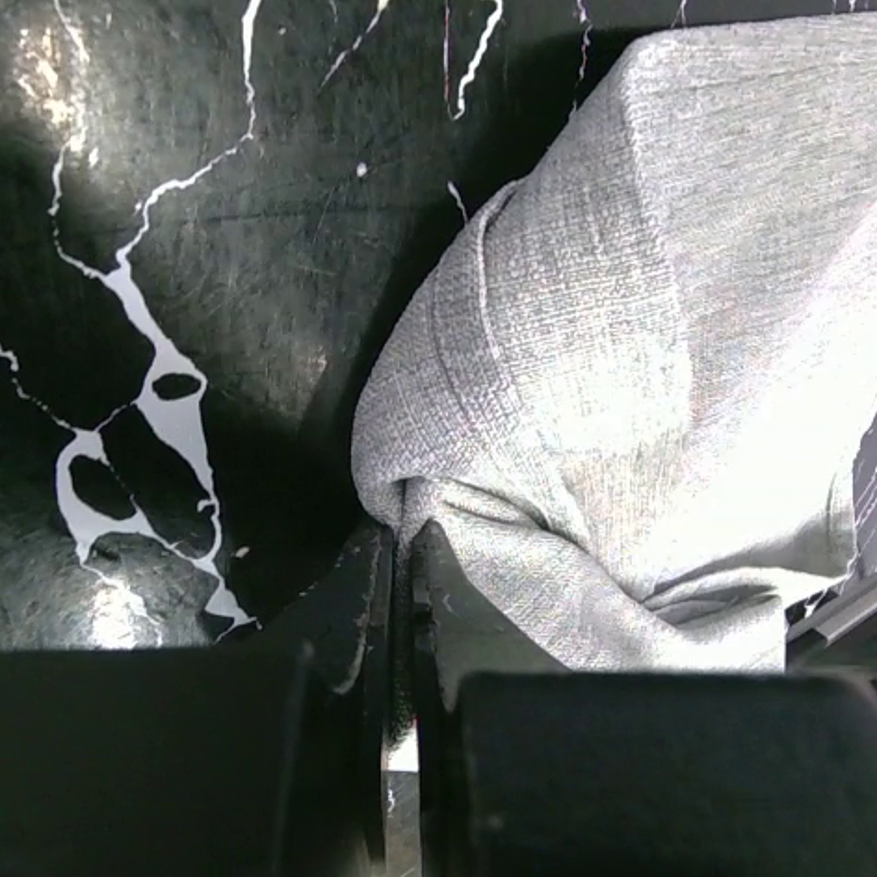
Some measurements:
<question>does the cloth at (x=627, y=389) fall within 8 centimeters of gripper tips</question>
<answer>Yes.</answer>
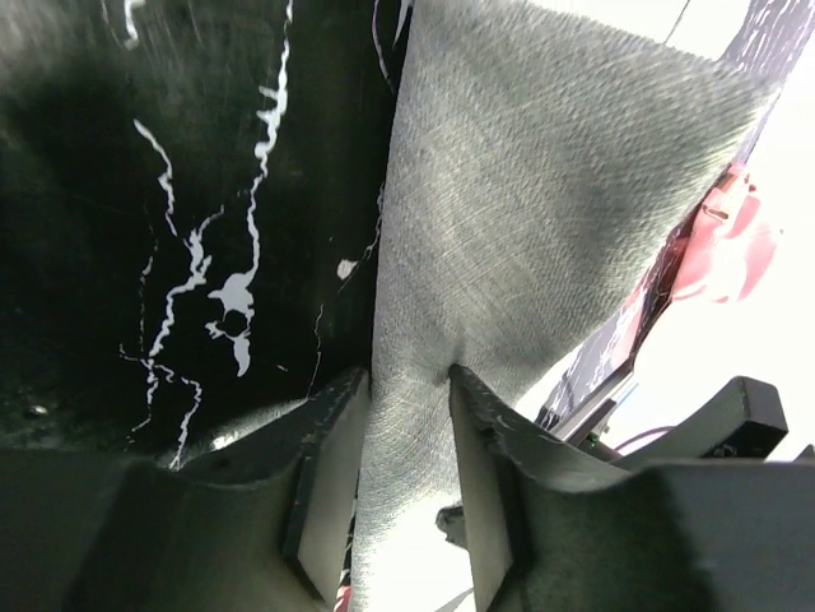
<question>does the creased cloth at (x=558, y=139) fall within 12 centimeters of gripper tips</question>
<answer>Yes.</answer>
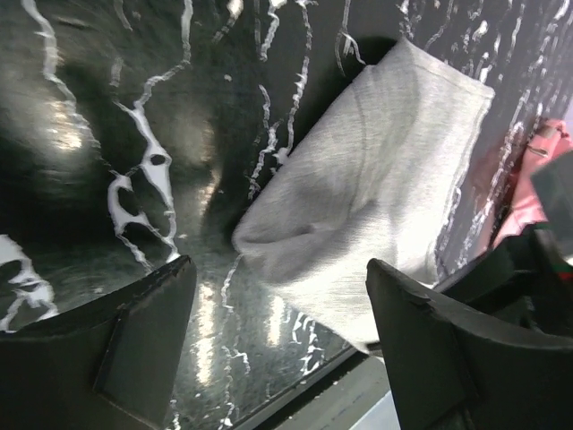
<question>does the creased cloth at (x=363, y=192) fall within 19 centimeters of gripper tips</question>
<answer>Yes.</answer>
